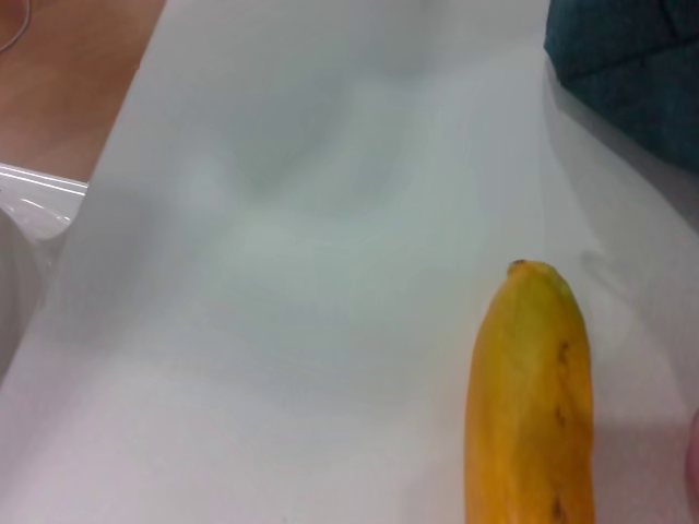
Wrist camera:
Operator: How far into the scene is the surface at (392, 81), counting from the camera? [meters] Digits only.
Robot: 0.269
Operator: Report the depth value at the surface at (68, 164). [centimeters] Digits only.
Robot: 105.4
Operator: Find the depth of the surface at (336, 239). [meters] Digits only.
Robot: 0.249
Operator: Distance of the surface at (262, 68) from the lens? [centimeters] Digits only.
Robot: 27.1
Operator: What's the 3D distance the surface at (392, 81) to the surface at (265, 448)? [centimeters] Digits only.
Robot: 15.1
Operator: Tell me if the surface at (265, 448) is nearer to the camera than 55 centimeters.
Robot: Yes
